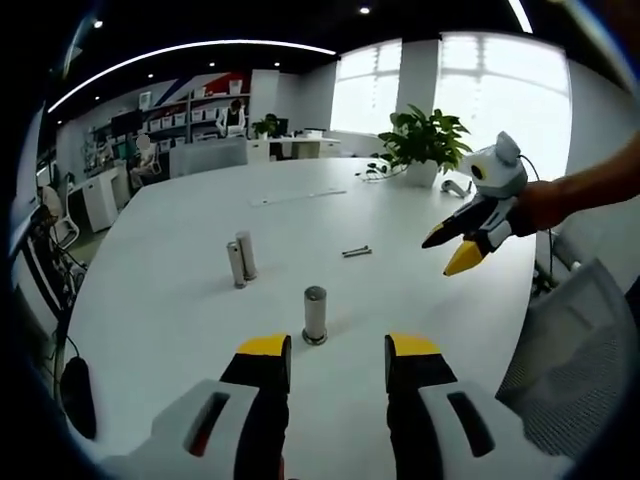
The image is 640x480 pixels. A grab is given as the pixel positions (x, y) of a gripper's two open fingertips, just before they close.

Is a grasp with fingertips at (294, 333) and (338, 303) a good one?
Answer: Yes

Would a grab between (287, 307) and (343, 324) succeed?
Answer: Yes

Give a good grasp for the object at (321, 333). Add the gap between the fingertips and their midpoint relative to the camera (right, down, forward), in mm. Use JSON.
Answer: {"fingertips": [[298, 306], [332, 325]], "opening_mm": 39, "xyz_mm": [-18, 67, 190]}

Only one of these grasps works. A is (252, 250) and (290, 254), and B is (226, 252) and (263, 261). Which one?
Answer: B

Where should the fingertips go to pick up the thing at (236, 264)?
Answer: [[225, 257], [260, 260]]

